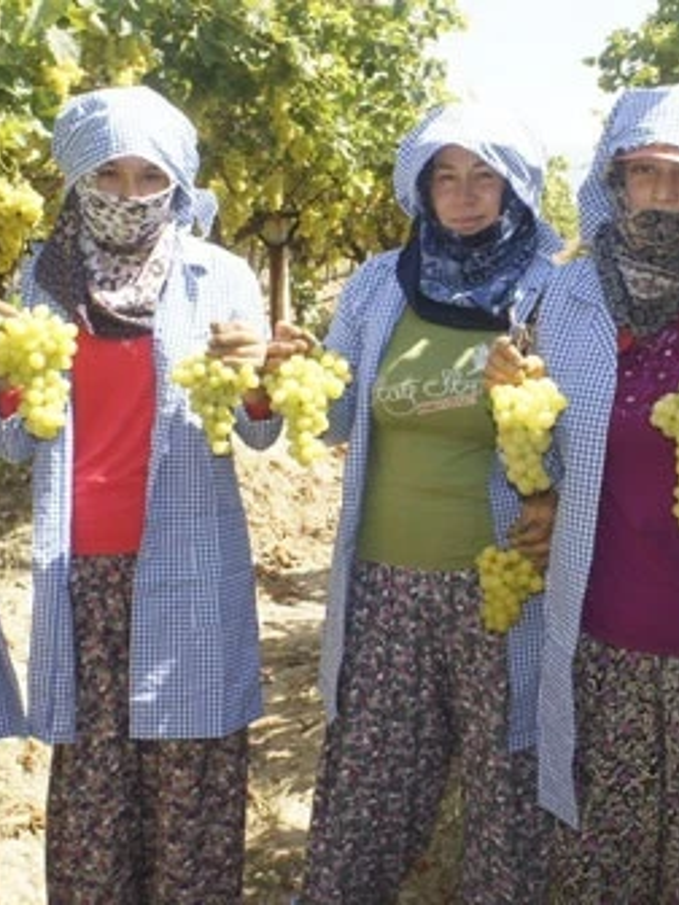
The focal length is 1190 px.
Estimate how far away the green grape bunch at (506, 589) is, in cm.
262.7
